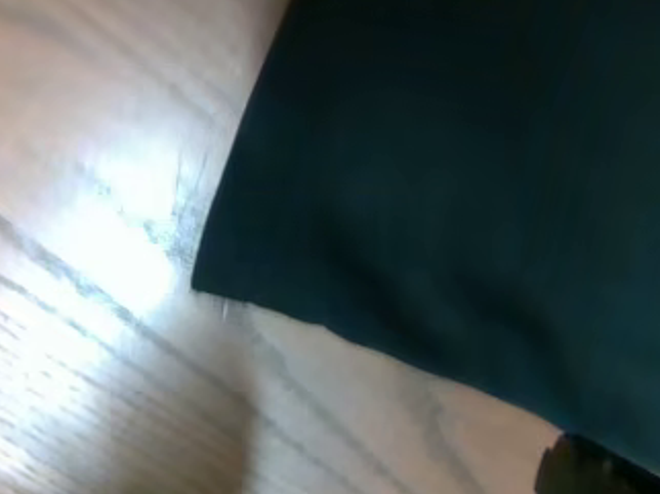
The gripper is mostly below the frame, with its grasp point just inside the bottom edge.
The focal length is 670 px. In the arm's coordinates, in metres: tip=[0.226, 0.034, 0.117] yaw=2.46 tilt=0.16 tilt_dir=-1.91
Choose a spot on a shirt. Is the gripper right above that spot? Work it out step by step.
Shirt: at (570, 134)
Spot straight below the gripper: (267, 222)
Offset right in the image ≈ 0.092 m
Offset up in the image ≈ 0.031 m
Image right, in the arm's axes = (cos(yaw), sin(yaw)) = (cos(2.46), sin(2.46)) = (-0.777, 0.630)
Image up, in the arm's axes = (-sin(yaw), cos(yaw)) = (-0.630, -0.777)
Move = offset right * image right + offset up * image up = 0.092 * (-0.777, 0.630) + 0.031 * (-0.630, -0.777) = (-0.091, 0.034) m
Goal = tip + move = (0.226, 0.034) + (-0.091, 0.034) = (0.135, 0.068) m
Distance to move = sqrt((-0.091)^2 + 0.034^2) = 0.097 m
Lined up (within 0.02 m)? 0.097 >= 0.02, so no
